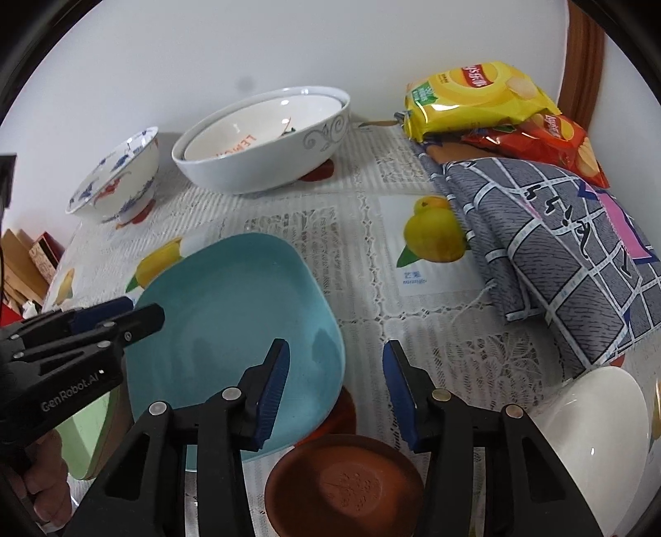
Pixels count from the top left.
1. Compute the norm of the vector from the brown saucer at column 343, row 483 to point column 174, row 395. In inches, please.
4.7
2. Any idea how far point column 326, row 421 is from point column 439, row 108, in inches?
11.5
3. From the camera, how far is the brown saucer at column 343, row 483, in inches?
3.9
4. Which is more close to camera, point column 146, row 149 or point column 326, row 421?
point column 326, row 421
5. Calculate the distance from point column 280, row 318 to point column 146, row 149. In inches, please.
10.7
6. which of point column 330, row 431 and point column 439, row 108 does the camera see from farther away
point column 439, row 108
